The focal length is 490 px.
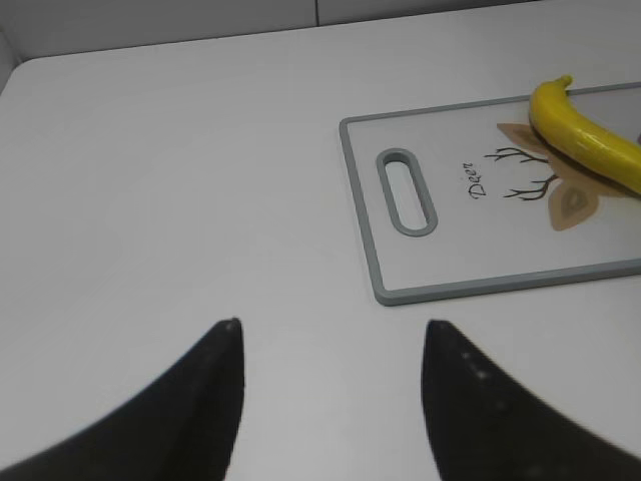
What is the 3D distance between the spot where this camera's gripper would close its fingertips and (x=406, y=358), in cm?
24.9

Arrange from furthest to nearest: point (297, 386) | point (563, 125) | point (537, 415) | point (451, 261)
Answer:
point (563, 125) > point (451, 261) > point (297, 386) > point (537, 415)

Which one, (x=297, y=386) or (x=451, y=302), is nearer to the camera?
(x=297, y=386)

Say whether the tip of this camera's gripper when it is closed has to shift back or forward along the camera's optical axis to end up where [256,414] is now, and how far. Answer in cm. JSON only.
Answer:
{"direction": "forward", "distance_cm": 21.4}

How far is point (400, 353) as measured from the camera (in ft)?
1.170

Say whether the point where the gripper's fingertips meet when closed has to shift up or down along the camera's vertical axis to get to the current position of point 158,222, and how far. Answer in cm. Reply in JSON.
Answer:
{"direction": "up", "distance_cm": 3.5}

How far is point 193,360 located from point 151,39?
2.098 feet

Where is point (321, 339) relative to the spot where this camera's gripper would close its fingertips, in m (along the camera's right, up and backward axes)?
(-0.004, -0.052, -0.247)

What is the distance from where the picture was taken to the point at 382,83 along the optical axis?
564 mm

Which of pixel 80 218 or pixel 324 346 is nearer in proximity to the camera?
pixel 324 346

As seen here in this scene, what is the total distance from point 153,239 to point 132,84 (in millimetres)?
249

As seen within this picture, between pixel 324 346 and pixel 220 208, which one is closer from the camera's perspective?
pixel 324 346

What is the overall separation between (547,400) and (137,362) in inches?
11.34

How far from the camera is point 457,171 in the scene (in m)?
0.459

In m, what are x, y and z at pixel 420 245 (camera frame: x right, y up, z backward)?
(0.080, -0.016, -0.408)

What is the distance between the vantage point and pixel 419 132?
1.634 ft

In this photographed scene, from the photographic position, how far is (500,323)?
0.368 meters

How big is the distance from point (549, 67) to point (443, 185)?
237 mm

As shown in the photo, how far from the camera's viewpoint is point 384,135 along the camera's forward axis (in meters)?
0.497

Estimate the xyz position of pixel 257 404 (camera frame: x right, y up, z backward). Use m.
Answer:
(-0.045, -0.123, -0.339)

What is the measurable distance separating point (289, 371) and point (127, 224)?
20.9 cm

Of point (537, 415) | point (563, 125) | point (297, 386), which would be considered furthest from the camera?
point (563, 125)

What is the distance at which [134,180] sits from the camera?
1.588 ft

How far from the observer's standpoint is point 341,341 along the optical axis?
365 mm

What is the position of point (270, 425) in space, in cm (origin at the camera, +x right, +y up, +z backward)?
(-3.5, -13.3, -32.9)

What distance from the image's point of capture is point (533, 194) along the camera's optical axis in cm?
43.6

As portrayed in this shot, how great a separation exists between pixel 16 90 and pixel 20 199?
0.195m
